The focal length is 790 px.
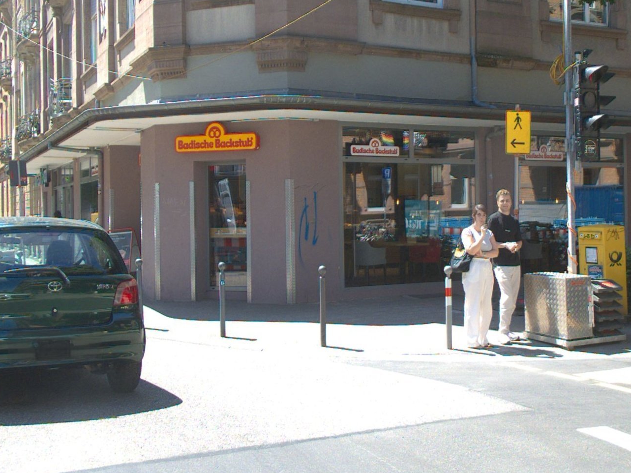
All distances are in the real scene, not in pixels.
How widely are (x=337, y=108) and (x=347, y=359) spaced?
4.88 m

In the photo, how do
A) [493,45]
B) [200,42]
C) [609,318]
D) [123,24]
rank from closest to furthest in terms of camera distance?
[609,318], [200,42], [493,45], [123,24]

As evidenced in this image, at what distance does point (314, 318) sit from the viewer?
1183 cm

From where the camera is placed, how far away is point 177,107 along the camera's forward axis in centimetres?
1435

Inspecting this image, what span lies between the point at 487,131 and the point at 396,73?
2.19m

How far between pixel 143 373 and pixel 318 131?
297 inches

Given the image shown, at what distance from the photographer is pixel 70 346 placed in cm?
620

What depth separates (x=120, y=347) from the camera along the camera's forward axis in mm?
6499

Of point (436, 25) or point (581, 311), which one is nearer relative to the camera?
point (581, 311)

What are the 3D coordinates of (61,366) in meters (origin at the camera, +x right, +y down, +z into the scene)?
(-1.95, 0.95, 6.19)

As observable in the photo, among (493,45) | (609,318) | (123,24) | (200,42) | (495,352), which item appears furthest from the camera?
(123,24)

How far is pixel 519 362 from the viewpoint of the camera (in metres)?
8.63

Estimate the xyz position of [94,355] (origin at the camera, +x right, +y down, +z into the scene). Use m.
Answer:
(-1.74, 0.89, 6.32)

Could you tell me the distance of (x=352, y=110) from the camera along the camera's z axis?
1281 centimetres

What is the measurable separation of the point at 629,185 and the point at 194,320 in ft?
32.4

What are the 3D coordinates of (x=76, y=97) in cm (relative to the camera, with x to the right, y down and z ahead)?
(-660, -368, 2200)

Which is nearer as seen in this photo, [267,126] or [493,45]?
[267,126]

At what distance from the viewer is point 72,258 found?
24.0 feet

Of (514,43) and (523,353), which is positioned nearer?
(523,353)

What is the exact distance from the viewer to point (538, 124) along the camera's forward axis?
14.5 metres

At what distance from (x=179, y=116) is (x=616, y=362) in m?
7.77

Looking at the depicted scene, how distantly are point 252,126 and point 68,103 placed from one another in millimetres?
12833

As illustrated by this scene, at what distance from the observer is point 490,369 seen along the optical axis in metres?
8.15
